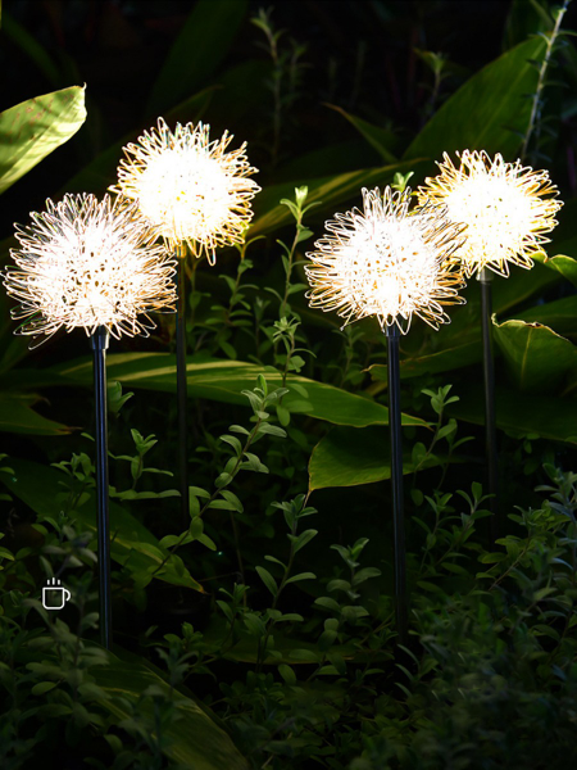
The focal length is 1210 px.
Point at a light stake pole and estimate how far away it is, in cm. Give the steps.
Position in the image: (494, 247)
Edge pixels: (494, 158), (494, 535)
Size in the image = 535 - 158 = 377 px
Real size: about 39.1 cm
Distance = focal length * real size / size in the image = 1210 * 39.1 / 377 = 125.5 cm
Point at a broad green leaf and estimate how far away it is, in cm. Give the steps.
Position in the image: (234, 386)
Edge pixels: (49, 371), (423, 422)
Size in the image = sqrt((423 - 49)^2 + (422 - 371)^2) = 377 px
Real size: about 42.9 cm
Distance = focal length * real size / size in the image = 1210 * 42.9 / 377 = 137.7 cm
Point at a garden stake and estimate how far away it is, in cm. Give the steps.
Position in the image: (390, 291)
Edge pixels: (386, 188), (401, 642)
Size in the image = sqrt((401 - 386)^2 + (642 - 188)^2) = 454 px
Real size: about 44.1 cm
Distance = focal length * real size / size in the image = 1210 * 44.1 / 454 = 117.5 cm
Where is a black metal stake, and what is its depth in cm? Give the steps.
Position in the image: (101, 480)
Edge pixels: (99, 326), (107, 647)
Size in the image = sqrt((107 - 99)^2 + (647 - 326)^2) = 321 px
Real size: about 30.2 cm
Distance = focal length * real size / size in the image = 1210 * 30.2 / 321 = 113.8 cm
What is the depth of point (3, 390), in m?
1.446
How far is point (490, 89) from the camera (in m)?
1.641
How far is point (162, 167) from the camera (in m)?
1.219
